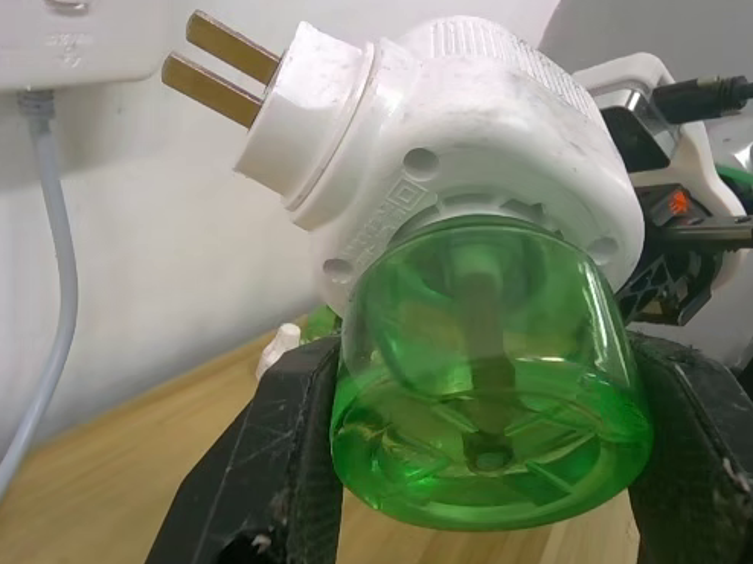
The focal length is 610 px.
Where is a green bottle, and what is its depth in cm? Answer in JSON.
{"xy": [488, 412], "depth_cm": 7.5}
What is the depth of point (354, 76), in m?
0.091
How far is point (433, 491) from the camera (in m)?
0.084
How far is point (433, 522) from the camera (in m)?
0.085
